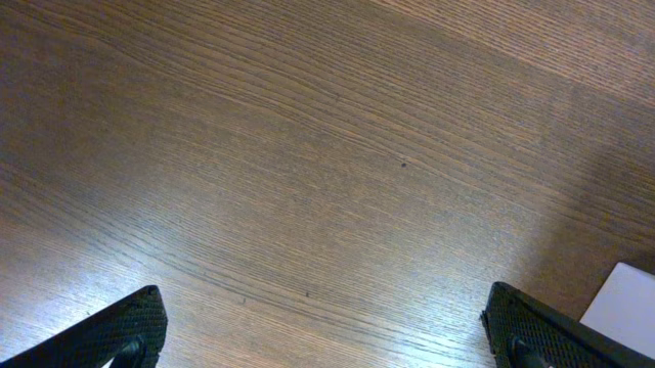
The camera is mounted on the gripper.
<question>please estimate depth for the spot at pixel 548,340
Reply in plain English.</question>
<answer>6.9 cm from the camera.</answer>
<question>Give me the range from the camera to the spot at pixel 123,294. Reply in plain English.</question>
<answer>Depth: 30.6 cm.</answer>
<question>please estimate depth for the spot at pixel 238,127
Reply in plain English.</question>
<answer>About 27.0 cm from the camera.</answer>
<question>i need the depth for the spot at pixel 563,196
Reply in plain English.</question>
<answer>I'd estimate 26.9 cm.</answer>
